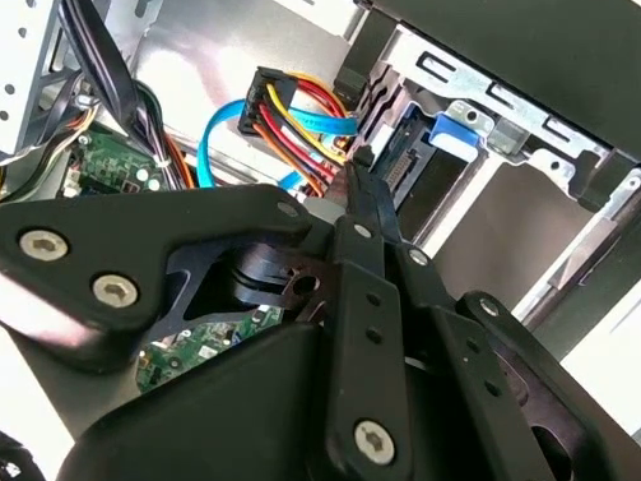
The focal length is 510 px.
Which is the closer of the two, the spot at (319, 408) or the spot at (454, 337)? spot at (319, 408)
the depth at the spot at (168, 3) (meters)? Number only. 0.304
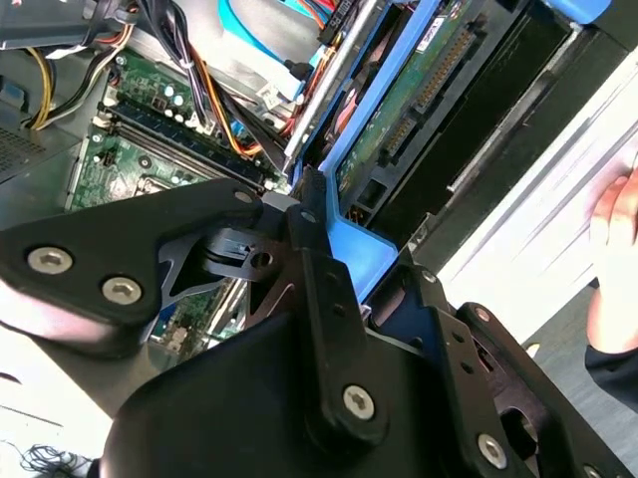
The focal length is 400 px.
Which is the closer of the two, the spot at (77, 247) or the spot at (531, 377)? spot at (77, 247)
the depth at the spot at (280, 285) (meters)? Number only. 0.099
